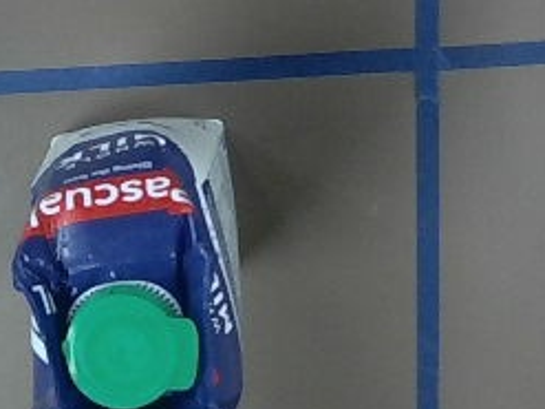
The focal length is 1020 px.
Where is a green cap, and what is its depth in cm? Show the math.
Position in the image: (133, 350)
Opposite edges: (69, 363), (191, 323)
Apparent size = sqrt((191 - 69)^2 + (363 - 323)^2) = 128 px
Physical size: about 3.4 cm
Distance = focal length * physical size / apparent size = 1020 * 3.4 / 128 = 27.1 cm
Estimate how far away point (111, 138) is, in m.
0.325
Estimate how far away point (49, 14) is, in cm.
43.8
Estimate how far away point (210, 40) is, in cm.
43.7
